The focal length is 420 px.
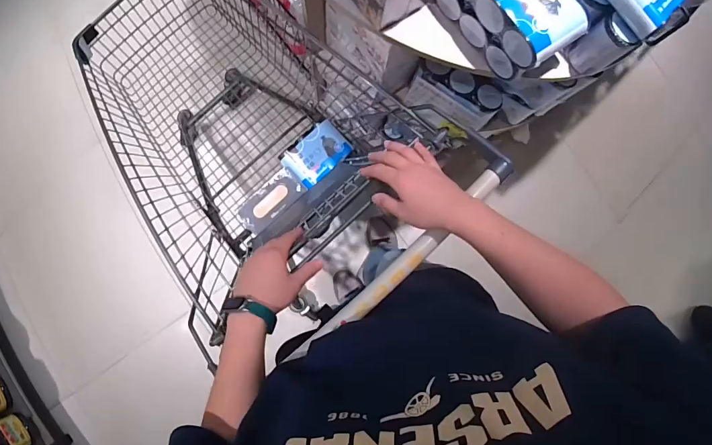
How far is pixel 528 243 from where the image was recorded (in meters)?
0.43

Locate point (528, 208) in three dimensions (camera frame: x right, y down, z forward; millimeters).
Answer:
(669, -42, 1513)

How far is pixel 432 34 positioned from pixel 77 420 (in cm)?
180.7

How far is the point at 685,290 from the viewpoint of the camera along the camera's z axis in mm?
1394

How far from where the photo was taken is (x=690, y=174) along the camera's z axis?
1389 mm

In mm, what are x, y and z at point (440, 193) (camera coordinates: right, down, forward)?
(104, -35, 502)

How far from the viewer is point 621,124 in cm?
146.2

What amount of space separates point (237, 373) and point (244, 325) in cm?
6.0

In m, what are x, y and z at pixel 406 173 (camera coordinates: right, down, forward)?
(0.064, -0.063, 0.521)

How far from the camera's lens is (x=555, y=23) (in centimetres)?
39.4

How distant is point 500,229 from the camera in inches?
17.92

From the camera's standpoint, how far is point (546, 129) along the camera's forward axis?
147.4 cm

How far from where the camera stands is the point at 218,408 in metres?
0.43

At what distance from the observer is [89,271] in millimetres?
1522
